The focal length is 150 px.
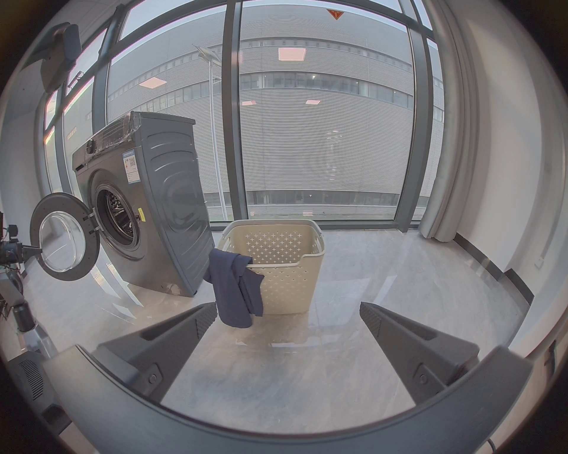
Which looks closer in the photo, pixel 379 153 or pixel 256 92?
pixel 256 92

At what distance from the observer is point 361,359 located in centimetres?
42.7

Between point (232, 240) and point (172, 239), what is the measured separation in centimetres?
25.8

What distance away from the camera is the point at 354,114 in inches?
37.15

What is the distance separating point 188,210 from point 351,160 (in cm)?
118.6

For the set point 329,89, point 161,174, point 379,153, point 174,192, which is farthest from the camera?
point 379,153

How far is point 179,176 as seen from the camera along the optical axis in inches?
22.82

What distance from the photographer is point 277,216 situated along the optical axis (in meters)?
1.34

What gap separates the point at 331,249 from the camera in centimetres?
106.5

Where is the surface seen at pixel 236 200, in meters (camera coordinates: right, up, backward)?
(-0.351, 0.186, -1.092)

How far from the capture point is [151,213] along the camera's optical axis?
1.440 feet

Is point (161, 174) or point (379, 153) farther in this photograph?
point (379, 153)

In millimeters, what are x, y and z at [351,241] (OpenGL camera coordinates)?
(529, -124, -1143)

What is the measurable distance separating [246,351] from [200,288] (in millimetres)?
430

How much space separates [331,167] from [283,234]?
2.514ft

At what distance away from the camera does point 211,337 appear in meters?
0.52

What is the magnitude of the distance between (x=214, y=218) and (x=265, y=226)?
0.86 meters

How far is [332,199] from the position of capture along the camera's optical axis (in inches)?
50.08

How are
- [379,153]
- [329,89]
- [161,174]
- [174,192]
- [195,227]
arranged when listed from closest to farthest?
[161,174], [174,192], [195,227], [329,89], [379,153]

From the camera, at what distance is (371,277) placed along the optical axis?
80.6 centimetres

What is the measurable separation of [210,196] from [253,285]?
1015 millimetres

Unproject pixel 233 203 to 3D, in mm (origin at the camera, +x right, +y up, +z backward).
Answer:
(-376, 166, -1102)

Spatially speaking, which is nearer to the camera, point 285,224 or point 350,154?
point 285,224
